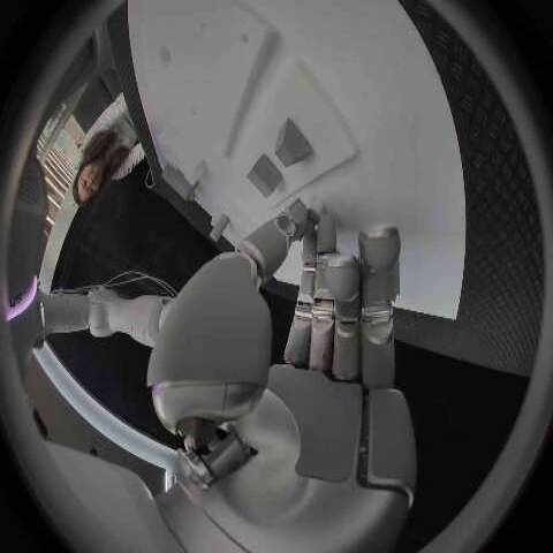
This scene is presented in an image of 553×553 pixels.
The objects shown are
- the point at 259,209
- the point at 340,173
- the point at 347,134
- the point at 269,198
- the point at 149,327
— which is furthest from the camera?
the point at 149,327

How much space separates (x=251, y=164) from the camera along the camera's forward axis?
12.3 cm

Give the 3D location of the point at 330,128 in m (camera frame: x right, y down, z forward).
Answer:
(0.027, -0.063, 0.066)

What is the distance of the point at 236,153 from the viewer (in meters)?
0.130

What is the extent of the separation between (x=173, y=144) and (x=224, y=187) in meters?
0.084

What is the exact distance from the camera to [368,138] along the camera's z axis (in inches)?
2.52

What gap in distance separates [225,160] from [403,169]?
16.2cm

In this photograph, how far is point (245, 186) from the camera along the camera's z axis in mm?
159

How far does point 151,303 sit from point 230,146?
15.39 inches

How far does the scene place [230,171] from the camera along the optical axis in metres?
0.156

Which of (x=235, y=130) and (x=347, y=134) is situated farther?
(x=235, y=130)

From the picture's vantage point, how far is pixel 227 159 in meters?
0.143

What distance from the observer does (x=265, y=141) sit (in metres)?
0.095

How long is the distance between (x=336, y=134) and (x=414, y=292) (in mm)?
145

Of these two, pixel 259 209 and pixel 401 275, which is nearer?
pixel 401 275

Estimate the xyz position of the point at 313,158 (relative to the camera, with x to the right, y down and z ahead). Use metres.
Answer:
(0.022, -0.060, 0.087)

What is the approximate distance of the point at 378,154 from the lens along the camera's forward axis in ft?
0.219

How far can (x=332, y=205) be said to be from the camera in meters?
0.119

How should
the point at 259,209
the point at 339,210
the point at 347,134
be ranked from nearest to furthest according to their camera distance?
the point at 347,134 < the point at 339,210 < the point at 259,209

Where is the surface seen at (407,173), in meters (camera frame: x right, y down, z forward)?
(0.073, -0.047, 0.063)

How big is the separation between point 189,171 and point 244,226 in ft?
0.356

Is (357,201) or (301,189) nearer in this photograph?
(357,201)

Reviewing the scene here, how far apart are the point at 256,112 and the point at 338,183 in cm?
7.2
